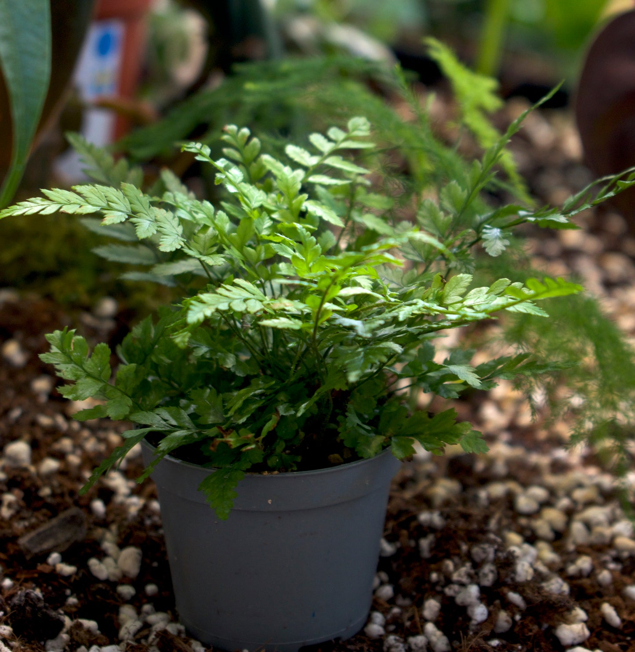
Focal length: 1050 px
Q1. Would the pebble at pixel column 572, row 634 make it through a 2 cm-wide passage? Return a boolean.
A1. True

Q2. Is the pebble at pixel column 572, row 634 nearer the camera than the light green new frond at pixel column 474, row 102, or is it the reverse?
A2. The pebble.

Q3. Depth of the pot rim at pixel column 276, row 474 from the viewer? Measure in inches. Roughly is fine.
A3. 17 in.

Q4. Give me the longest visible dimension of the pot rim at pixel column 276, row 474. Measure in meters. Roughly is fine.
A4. 0.11 m.

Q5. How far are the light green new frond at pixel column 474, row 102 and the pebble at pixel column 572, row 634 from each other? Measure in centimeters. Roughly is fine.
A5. 29 cm.

